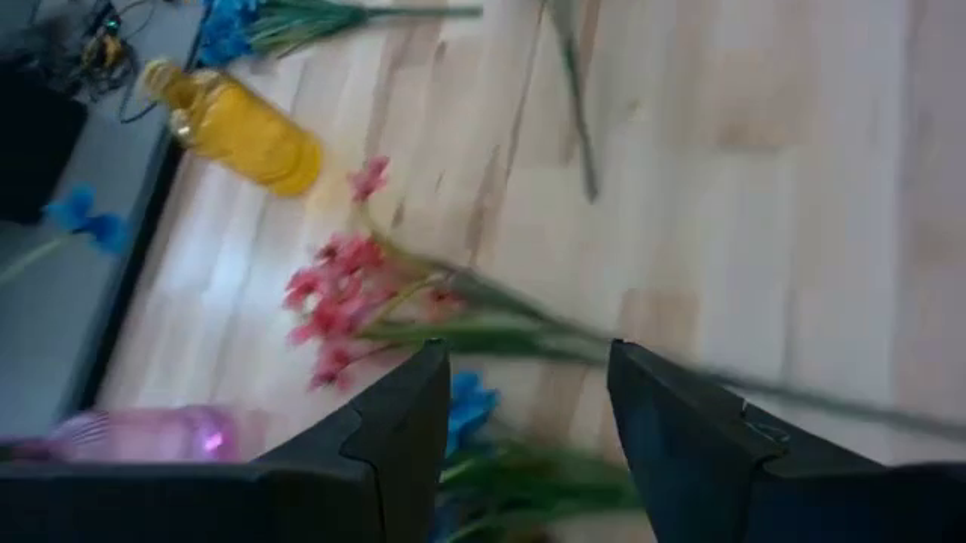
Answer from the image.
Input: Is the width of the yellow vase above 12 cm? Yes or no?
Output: No.
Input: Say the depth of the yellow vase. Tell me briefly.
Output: I'd say 34.8 cm.
